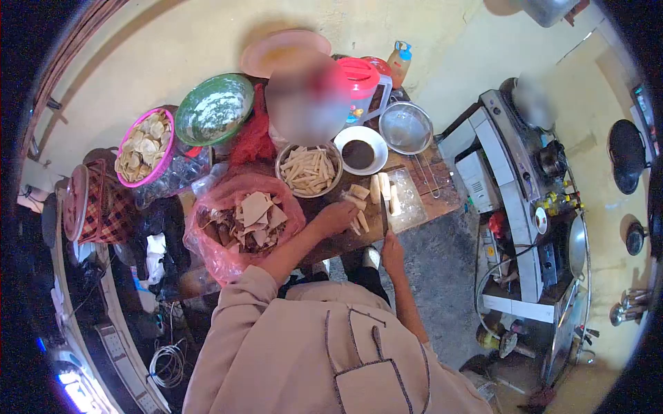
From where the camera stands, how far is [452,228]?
140.2 cm

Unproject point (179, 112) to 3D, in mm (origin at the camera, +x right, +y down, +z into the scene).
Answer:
(-460, -273, 433)

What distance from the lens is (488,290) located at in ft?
4.391

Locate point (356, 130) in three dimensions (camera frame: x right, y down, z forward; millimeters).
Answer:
(49, -230, 599)

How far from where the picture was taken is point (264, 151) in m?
0.513

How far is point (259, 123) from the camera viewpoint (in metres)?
0.506

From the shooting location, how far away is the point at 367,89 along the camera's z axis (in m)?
0.470

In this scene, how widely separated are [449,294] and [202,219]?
1.581 meters

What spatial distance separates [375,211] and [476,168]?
3.824ft

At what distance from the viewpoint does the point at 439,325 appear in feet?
4.256

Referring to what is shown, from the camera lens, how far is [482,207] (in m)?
1.345

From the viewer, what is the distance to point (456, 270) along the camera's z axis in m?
1.351

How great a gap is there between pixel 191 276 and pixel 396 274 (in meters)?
0.573

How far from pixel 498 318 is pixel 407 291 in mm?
1585

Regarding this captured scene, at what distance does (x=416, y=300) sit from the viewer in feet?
4.349

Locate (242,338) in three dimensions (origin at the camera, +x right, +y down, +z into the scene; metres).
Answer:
(-0.122, 0.163, 0.209)
